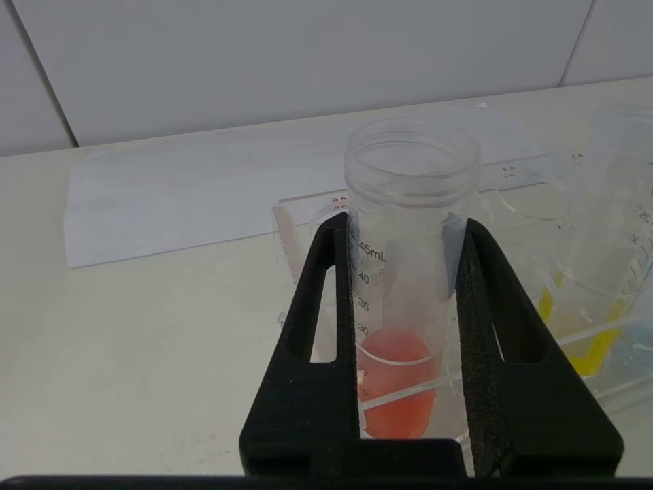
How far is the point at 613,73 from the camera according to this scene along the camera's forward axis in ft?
1.298

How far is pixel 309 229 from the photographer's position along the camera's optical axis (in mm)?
252

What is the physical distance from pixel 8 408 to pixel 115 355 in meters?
0.041

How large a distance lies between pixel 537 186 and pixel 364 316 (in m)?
0.219

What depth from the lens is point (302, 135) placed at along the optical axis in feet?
1.041

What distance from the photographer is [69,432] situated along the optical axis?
0.179m

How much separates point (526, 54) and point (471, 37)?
0.200 feet

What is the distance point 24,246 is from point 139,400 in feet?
0.391

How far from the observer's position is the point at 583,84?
0.392m

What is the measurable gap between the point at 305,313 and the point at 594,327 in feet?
0.357

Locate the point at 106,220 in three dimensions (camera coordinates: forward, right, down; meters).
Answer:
(0.255, -0.123, -0.014)

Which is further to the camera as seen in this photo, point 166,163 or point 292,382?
point 166,163

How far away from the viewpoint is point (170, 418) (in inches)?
7.16

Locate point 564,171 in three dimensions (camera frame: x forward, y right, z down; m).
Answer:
(0.298, 0.170, -0.053)

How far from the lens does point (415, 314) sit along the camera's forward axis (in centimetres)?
11.7

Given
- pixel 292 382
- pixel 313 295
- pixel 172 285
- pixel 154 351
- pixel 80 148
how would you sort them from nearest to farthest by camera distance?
pixel 292 382
pixel 313 295
pixel 154 351
pixel 172 285
pixel 80 148

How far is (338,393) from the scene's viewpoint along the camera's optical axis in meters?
0.075

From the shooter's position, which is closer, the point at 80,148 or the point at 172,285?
the point at 172,285

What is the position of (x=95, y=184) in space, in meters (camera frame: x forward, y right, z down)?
(0.275, -0.138, -0.037)

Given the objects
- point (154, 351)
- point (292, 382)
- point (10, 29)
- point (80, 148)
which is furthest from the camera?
point (80, 148)

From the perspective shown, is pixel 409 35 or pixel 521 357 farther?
pixel 409 35

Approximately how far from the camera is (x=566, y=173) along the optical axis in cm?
29.7

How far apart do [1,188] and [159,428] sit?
19.4 cm
